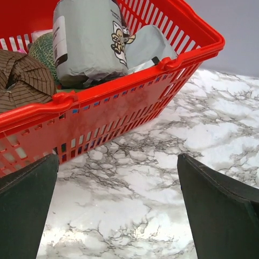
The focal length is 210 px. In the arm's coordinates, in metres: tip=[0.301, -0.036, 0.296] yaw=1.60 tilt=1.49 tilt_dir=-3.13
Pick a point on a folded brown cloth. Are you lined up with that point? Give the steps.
Folded brown cloth: at (0, 77)
Where the gripper would land if lowered straight down: (88, 231)
Gap right in the image ≈ -0.128 m
Gap up in the image ≈ 0.116 m
Image right, in the arm's axes = (cos(yaw), sin(yaw)) = (cos(1.60), sin(1.60)) = (-0.029, 1.000)
Image up, in the arm's axes = (-sin(yaw), cos(yaw)) = (-1.000, -0.029)
Move = gap right × image right + gap up × image up = -0.128 × (-0.029, 1.000) + 0.116 × (-1.000, -0.029) = (-0.112, -0.131) m
New position = tip + move = (0.301, -0.036) + (-0.112, -0.131) = (0.189, -0.167) m
Distance to move = √((-0.112)² + (-0.131)²) = 0.172 m
Lined up (within 0.02 m)? 0.172 ≥ 0.02, so no
